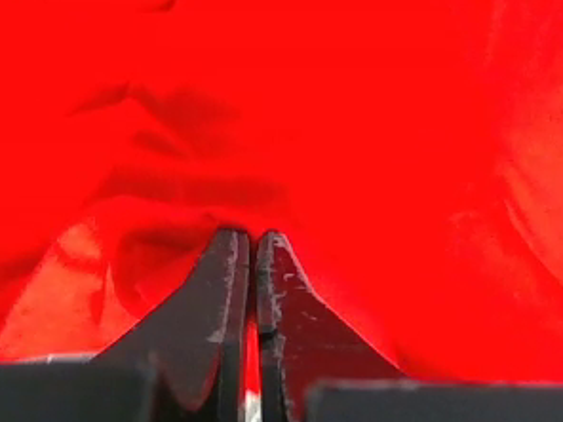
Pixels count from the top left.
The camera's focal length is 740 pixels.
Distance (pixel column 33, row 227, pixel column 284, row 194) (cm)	10.3
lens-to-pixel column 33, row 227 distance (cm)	28.3
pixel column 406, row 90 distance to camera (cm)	32.6
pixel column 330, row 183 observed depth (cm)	32.6
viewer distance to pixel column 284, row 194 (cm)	31.8
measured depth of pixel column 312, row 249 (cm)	33.0
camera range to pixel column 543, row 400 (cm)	3.5
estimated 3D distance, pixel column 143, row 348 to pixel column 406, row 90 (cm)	25.7
